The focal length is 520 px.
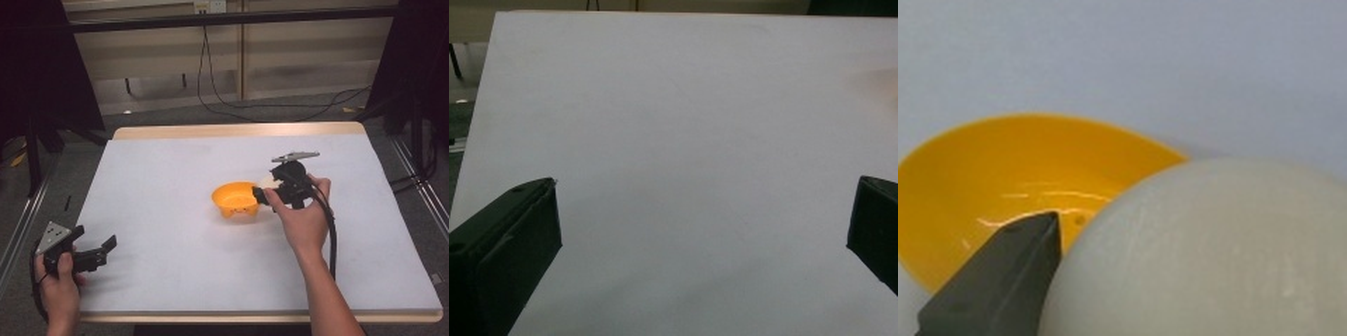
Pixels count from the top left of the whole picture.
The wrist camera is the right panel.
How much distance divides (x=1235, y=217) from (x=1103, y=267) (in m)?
0.020

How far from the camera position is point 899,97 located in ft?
0.952

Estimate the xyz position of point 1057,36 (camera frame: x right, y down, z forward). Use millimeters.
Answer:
(-33, -69, 293)

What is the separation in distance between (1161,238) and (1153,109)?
0.603ft

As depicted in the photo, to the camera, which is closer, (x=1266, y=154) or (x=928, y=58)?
(x=1266, y=154)

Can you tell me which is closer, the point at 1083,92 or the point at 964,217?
the point at 964,217

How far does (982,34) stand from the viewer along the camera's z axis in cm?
30.6

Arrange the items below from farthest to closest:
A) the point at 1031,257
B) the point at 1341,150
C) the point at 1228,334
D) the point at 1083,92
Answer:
the point at 1083,92, the point at 1341,150, the point at 1031,257, the point at 1228,334

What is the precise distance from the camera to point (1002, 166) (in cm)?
19.3

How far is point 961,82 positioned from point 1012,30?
0.043m

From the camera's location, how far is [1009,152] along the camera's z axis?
19.2 cm

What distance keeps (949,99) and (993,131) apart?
105 mm

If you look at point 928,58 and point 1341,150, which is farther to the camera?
point 928,58

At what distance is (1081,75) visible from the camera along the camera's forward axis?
0.273 meters

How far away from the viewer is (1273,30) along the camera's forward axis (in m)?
0.265

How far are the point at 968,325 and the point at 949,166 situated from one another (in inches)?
5.11

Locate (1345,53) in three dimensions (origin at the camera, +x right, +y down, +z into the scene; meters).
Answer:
(0.109, -0.056, 0.247)

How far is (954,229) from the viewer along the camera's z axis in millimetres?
187

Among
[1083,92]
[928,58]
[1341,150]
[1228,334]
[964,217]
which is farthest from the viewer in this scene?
[928,58]

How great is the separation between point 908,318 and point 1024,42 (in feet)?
0.509

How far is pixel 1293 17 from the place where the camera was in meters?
0.267

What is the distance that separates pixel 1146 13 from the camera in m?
0.290

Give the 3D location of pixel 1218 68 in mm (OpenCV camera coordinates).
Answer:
(48, -49, 258)
